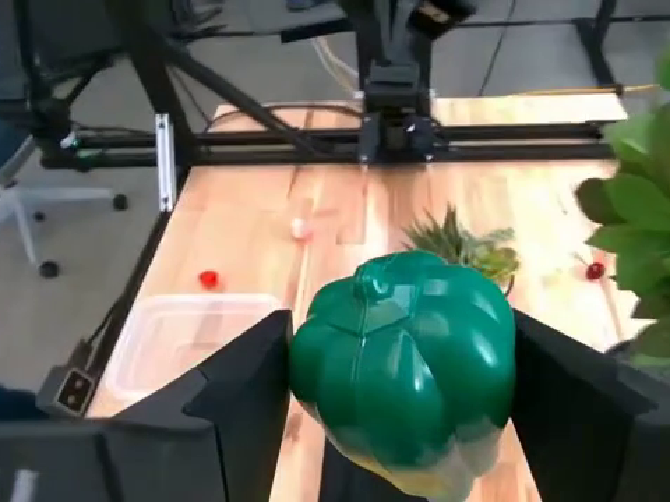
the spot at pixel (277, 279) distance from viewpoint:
630 millimetres
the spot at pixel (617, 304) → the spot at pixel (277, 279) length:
440 millimetres
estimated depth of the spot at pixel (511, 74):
2370 millimetres
